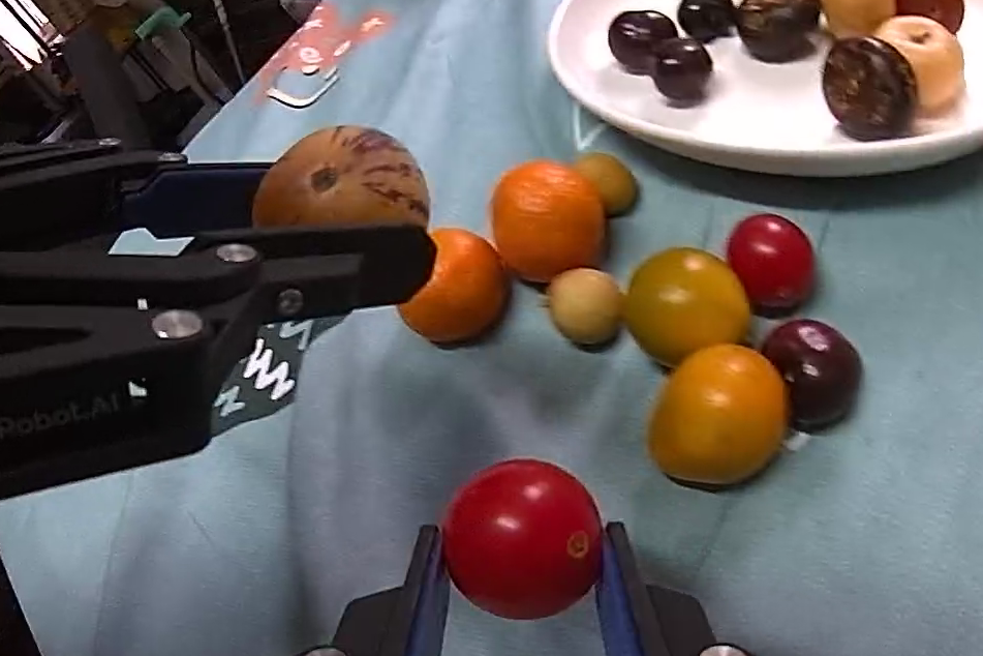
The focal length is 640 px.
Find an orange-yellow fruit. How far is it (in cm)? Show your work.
Position in the image: (462, 298)
Endpoints: (435, 343), (482, 237)
Size in the image = sqrt((482 - 435)**2 + (343 - 237)**2) = 116 px
Physical size ~ 4.4 cm
Distance = focal length * physical size / size in the image = 640 * 4.4 / 116 = 24.3 cm
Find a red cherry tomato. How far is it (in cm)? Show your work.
Position in the image: (520, 531)
Endpoints: (521, 459), (521, 619)
Size in the image = 619 - 459 = 160 px
Physical size ~ 2.8 cm
Distance = focal length * physical size / size in the image = 640 * 2.8 / 160 = 11.2 cm
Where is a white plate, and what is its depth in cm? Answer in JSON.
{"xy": [761, 115], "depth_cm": 24.3}
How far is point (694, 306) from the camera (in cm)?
18.4
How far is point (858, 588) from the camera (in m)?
0.152
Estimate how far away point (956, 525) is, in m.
0.148
